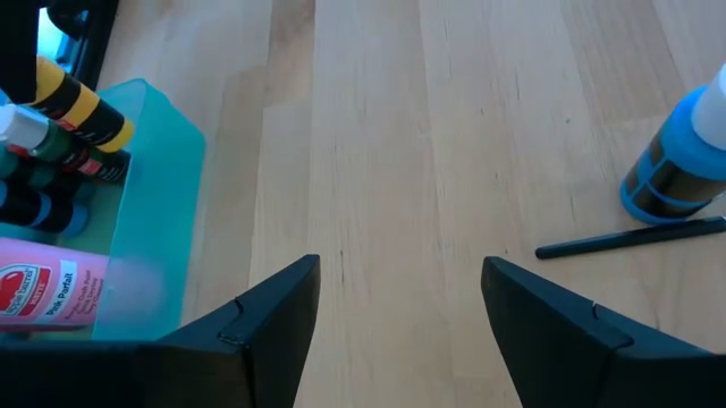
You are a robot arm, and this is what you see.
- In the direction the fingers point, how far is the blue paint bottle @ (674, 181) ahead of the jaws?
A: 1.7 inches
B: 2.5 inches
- A
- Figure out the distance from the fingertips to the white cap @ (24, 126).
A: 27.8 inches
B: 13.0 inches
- B
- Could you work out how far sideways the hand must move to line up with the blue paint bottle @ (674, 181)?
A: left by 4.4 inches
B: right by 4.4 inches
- B
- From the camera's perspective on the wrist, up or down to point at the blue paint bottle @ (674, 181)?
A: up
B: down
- A
